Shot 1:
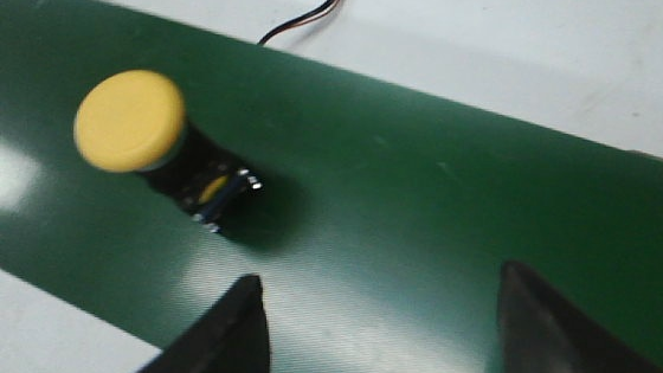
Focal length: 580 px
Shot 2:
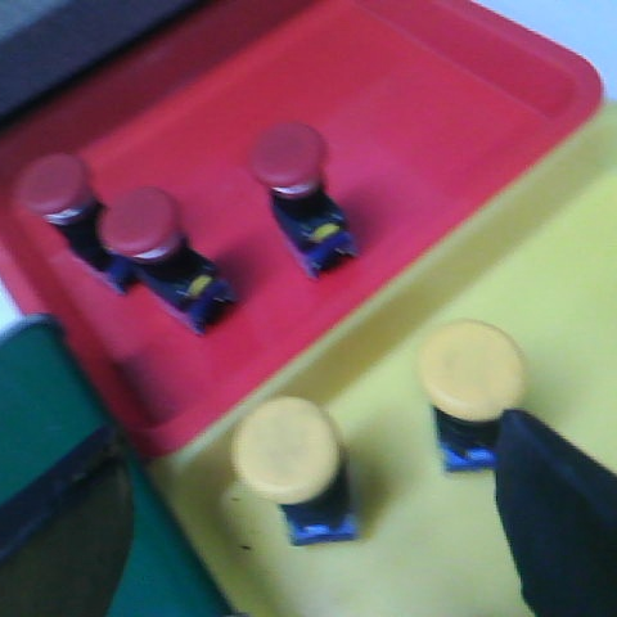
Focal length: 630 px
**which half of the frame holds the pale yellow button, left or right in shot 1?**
Left.

